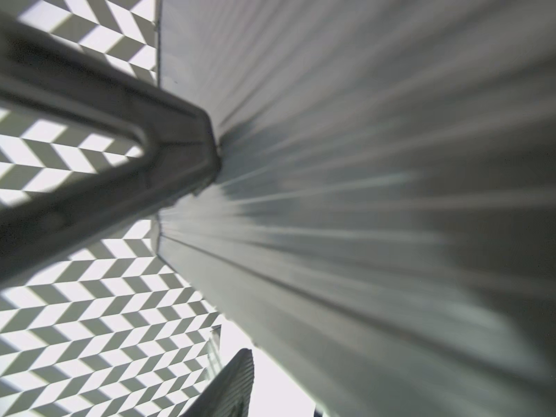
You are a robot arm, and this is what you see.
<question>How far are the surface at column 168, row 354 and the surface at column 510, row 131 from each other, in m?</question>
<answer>It comes to 0.660 metres.</answer>
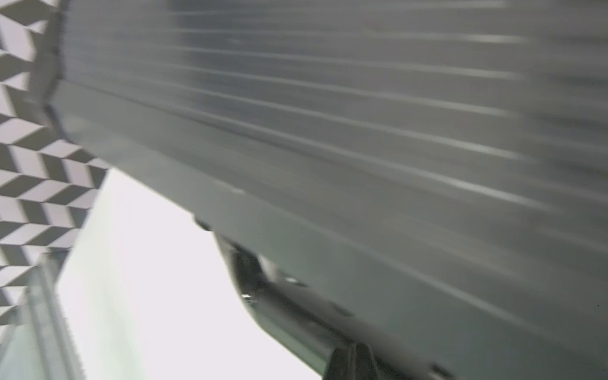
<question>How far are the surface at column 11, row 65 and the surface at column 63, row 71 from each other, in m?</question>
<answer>It comes to 0.154 metres.</answer>
